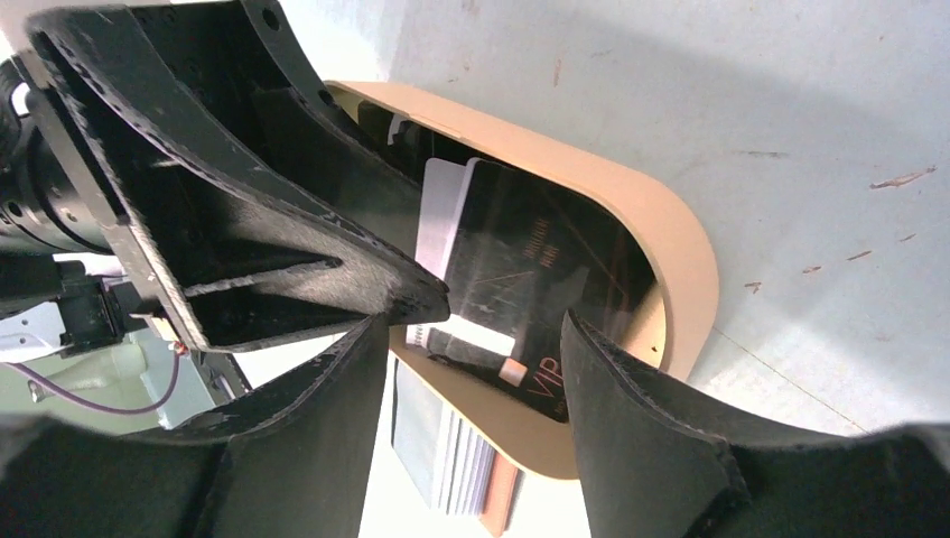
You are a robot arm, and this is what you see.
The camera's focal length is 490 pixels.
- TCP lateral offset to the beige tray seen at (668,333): Right by 4.9 centimeters
